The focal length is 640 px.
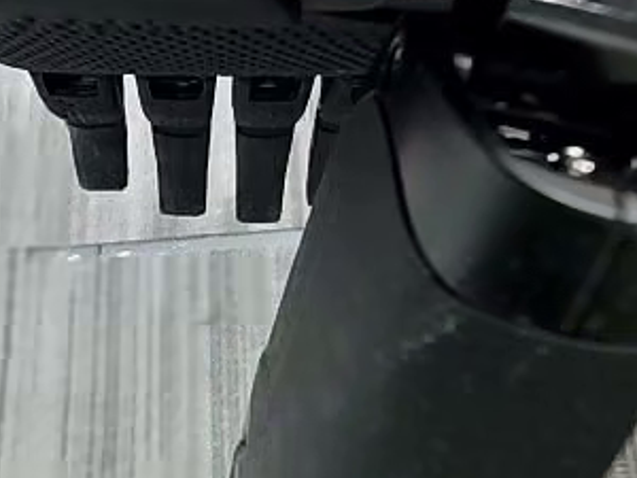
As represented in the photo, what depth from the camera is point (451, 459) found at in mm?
74

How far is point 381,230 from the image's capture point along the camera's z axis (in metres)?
0.068

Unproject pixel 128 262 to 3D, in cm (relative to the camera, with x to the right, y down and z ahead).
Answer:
(-19.0, 2.4, 62.6)

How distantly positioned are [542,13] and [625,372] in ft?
0.112

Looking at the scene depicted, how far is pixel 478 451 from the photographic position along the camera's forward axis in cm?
7.3

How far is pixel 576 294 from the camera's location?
60 millimetres

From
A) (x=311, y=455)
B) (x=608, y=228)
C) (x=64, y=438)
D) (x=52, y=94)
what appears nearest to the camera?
(x=608, y=228)

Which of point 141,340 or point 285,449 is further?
point 141,340

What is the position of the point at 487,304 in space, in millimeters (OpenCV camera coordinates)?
(15, 6, 63)

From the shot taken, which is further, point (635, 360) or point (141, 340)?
point (141, 340)

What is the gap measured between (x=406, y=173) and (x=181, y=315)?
0.573 m

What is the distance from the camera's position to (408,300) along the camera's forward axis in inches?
2.63

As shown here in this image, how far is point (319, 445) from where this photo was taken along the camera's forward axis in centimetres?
8.2

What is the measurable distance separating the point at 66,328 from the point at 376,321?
60.3 cm

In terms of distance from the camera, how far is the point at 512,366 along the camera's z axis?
0.066m

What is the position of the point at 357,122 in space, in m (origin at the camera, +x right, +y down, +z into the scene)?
(0.004, -0.013, 0.073)

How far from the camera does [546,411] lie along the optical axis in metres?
0.068

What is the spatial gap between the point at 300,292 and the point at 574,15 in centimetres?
4.5

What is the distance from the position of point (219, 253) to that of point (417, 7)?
575mm

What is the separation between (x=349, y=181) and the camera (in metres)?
0.073

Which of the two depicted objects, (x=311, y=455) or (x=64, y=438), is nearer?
(x=311, y=455)

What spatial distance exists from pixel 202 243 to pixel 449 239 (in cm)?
58.2

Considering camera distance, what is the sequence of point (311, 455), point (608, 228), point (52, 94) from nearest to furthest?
1. point (608, 228)
2. point (311, 455)
3. point (52, 94)
